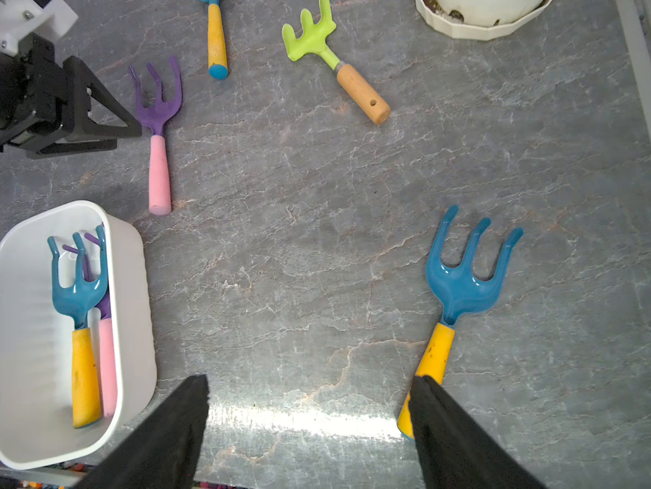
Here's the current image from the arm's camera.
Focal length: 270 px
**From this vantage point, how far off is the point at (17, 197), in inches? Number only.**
15.1

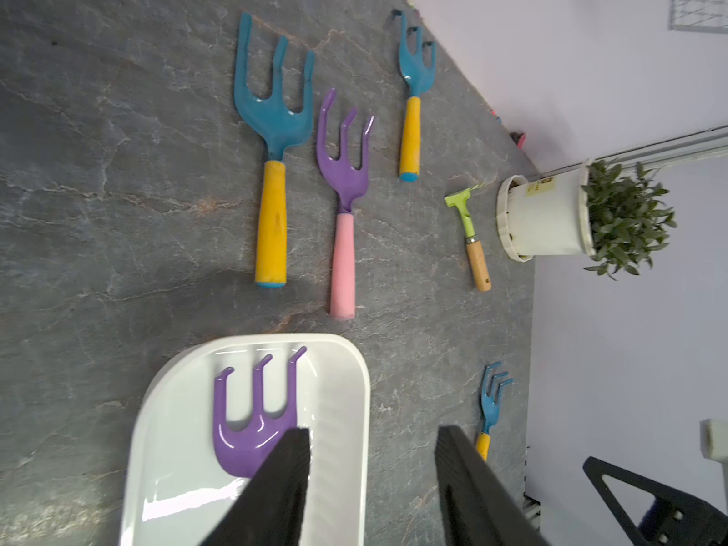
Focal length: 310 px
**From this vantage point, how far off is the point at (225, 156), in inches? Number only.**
10.1

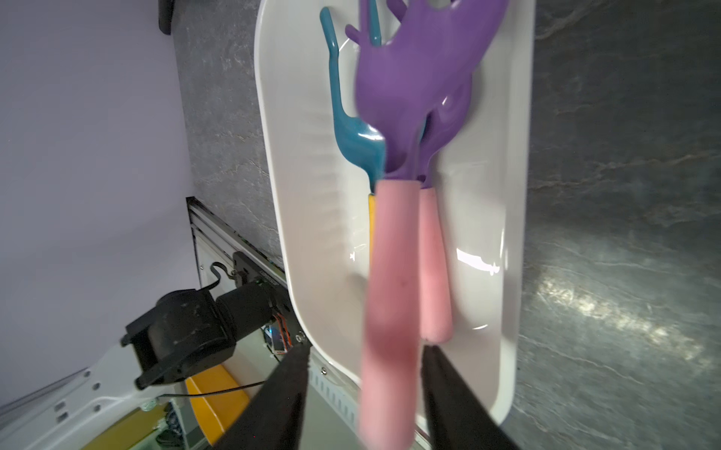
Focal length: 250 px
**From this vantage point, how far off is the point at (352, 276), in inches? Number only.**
9.2

